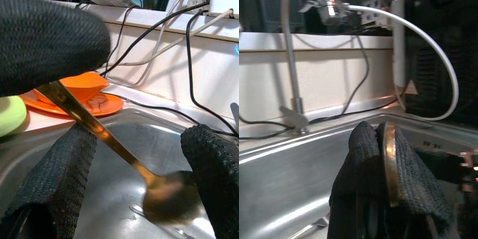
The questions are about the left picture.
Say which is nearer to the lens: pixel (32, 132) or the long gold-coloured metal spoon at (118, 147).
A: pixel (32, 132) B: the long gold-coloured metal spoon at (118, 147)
B: the long gold-coloured metal spoon at (118, 147)
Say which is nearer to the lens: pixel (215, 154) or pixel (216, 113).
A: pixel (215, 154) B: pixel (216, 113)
A: pixel (215, 154)
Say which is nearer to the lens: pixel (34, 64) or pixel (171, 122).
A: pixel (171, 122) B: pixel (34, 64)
B: pixel (34, 64)
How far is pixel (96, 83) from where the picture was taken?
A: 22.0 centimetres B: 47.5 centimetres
B: 47.5 centimetres
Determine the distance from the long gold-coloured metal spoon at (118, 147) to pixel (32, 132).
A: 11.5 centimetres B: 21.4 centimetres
B: 21.4 centimetres
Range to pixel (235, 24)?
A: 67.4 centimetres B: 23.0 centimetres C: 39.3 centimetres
C: 39.3 centimetres
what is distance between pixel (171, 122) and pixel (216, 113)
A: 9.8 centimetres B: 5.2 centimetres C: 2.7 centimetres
A: 9.8 centimetres
